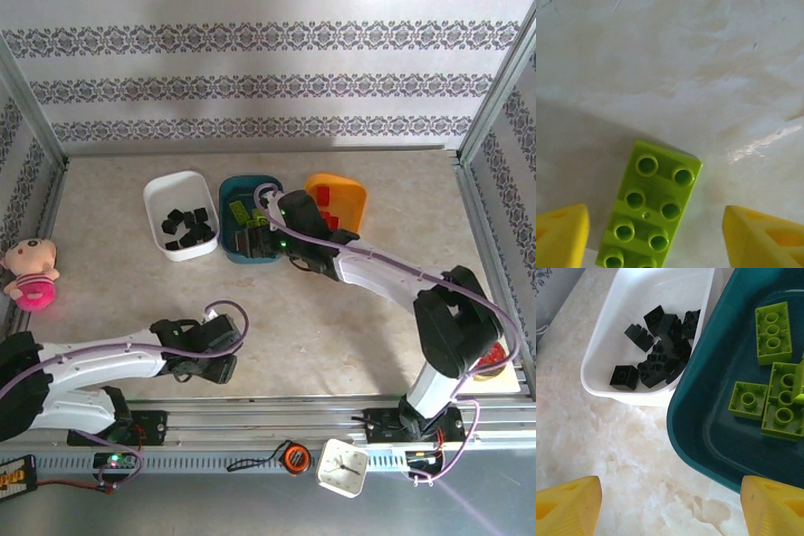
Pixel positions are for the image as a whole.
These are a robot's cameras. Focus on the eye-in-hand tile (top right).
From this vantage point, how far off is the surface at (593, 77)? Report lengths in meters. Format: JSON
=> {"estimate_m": 0.096}
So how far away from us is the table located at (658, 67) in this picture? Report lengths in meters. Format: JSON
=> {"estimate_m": 0.098}
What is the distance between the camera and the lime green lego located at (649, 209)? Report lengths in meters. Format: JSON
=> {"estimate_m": 0.097}
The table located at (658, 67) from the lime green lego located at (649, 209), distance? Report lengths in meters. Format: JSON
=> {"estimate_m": 0.064}
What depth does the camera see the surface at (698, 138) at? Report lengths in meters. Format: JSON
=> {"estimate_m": 0.105}
